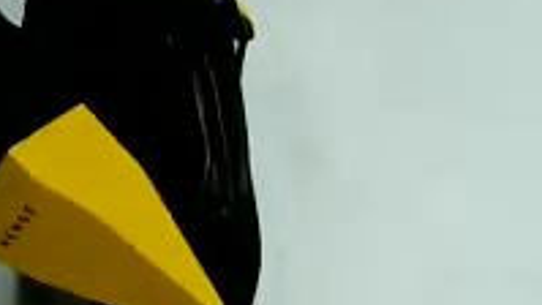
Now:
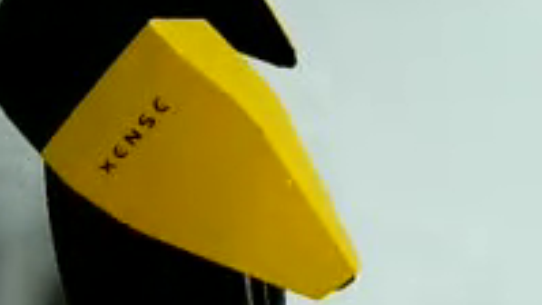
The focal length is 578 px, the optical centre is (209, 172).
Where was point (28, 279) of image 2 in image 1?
hidden
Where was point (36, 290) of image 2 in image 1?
hidden
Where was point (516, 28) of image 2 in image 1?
out of view
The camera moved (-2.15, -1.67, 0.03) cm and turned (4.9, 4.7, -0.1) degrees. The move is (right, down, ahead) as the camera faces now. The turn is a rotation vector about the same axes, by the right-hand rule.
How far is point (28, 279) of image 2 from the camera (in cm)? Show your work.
Same point in image 1: hidden, so can't triangulate
Estimated depth ≈ 18.5 cm
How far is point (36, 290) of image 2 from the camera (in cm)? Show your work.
Same point in image 1: hidden, so can't triangulate
Estimated depth ≈ 18.2 cm
